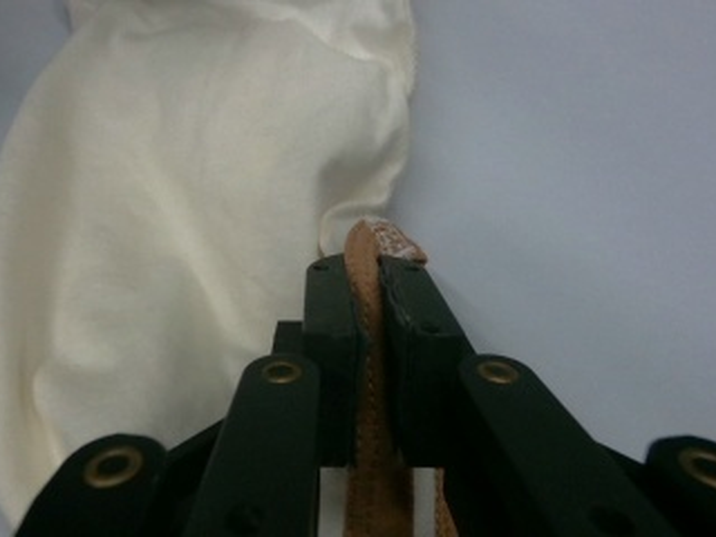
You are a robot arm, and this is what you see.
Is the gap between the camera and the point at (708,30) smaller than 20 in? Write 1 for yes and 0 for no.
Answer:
1
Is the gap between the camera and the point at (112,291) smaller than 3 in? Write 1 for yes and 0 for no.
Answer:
0
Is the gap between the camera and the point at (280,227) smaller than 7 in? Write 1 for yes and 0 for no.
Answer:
1
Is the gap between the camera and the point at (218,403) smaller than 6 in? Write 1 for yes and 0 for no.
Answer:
1
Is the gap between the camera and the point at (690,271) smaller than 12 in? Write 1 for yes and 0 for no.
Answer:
1
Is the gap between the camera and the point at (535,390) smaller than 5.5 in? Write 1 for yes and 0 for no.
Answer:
1
